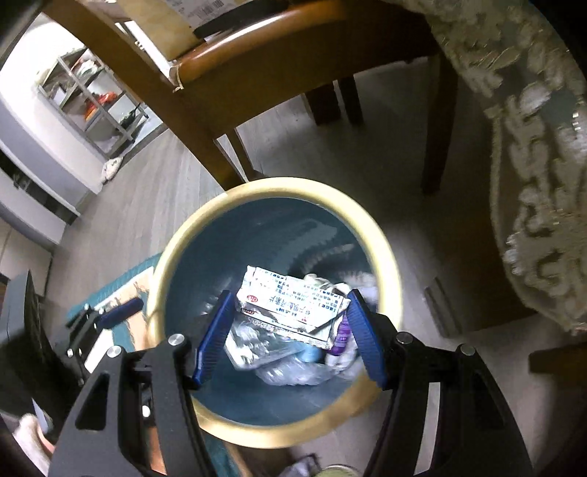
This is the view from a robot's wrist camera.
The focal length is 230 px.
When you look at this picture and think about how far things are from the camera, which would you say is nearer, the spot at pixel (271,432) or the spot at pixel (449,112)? The spot at pixel (271,432)
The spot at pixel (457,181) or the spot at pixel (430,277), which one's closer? The spot at pixel (430,277)
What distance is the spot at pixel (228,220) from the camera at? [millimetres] Roughly 260 mm
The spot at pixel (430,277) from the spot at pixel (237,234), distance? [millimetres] Roughly 348 mm
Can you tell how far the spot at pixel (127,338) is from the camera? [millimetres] Roughly 247 mm
